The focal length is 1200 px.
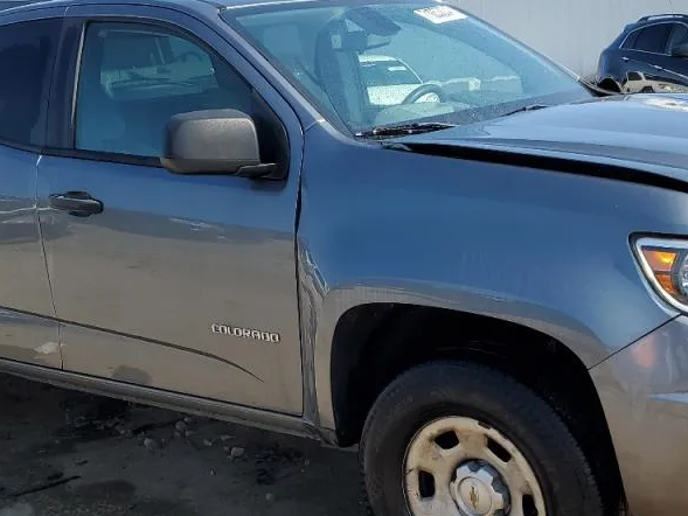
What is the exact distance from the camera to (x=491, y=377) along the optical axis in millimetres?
3205

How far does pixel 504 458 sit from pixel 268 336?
868mm

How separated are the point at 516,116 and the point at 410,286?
852mm

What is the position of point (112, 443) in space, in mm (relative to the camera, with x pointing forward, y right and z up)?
(5449, -1060, -849)

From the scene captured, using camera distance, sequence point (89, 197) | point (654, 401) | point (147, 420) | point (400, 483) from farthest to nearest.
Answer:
point (147, 420) → point (89, 197) → point (400, 483) → point (654, 401)

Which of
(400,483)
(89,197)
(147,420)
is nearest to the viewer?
(400,483)

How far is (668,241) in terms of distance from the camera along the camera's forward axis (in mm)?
2921

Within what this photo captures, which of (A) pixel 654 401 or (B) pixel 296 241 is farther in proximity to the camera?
(B) pixel 296 241

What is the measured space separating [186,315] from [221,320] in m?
0.16

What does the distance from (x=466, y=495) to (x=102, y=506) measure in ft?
6.24

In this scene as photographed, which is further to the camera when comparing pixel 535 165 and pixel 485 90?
pixel 485 90

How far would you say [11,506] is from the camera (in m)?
4.82

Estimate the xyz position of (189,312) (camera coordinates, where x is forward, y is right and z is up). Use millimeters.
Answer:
(3941, -510, -180)

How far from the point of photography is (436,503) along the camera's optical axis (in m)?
3.46

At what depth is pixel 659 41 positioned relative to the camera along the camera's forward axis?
1333cm

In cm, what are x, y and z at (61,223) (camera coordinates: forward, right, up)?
(428, -101, 12)

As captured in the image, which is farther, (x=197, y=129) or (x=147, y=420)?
(x=147, y=420)

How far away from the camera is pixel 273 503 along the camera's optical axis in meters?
4.61

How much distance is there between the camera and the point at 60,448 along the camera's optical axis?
17.9ft

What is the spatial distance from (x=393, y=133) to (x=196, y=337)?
952 millimetres

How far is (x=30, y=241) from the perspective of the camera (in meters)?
4.41

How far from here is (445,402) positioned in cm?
330

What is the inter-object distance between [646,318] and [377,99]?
1369 millimetres
